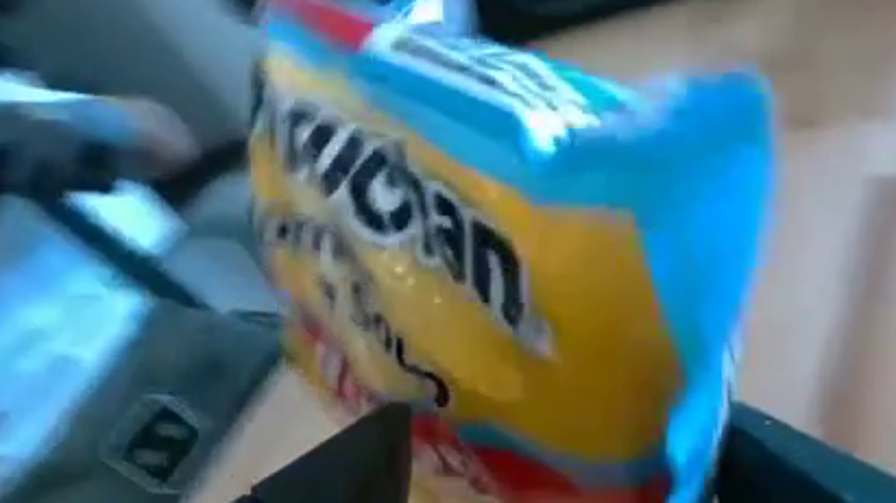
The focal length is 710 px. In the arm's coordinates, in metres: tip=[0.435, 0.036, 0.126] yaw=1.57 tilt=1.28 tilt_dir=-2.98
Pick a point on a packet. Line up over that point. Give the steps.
Packet: at (522, 290)
Where the gripper would land: (557, 432)
Offset right in the picture ≈ 0.010 m (measured parallel to the ground, though from here the point appears left of the landing spot)
Offset up in the picture ≈ -0.009 m (measured parallel to the ground, though from here the point appears above the landing spot)
Picture right, in the arm's axes = (cos(yaw), sin(yaw)) = (cos(1.57), sin(1.57)) = (0.001, 1.000)
Picture up, in the arm's axes = (-sin(yaw), cos(yaw)) = (-1.000, 0.001)
Move = offset right × picture right + offset up × picture up = 0.010 × (0.001, 1.000) + (-0.009) × (-1.000, 0.001) = (0.009, 0.010) m
Target = tip + move = (0.435, 0.036) + (0.009, 0.010) = (0.444, 0.046) m
Distance to move = √(0.009² + 0.010²) = 0.013 m
Lined up before moving (within 0.02 m)? 0.013 < 0.02, so yes
